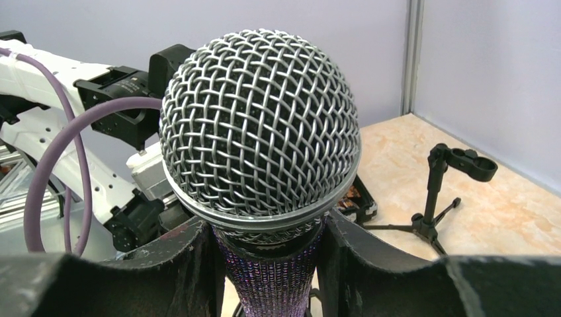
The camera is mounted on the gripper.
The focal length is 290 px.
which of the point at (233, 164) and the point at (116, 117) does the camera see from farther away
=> the point at (116, 117)
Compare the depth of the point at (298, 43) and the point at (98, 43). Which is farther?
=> the point at (98, 43)
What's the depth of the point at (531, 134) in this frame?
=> 22.5 inches
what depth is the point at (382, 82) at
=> 33.7 inches
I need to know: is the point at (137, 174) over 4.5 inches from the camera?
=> yes
